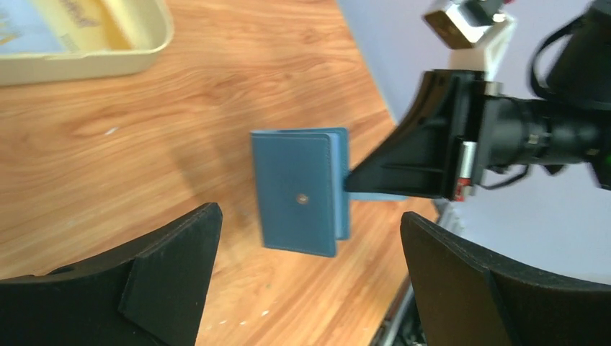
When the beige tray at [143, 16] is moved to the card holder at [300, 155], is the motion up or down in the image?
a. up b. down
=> b. down
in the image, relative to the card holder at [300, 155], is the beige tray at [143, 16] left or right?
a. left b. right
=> a. left
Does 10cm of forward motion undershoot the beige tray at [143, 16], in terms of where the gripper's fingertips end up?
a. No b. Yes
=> b. Yes
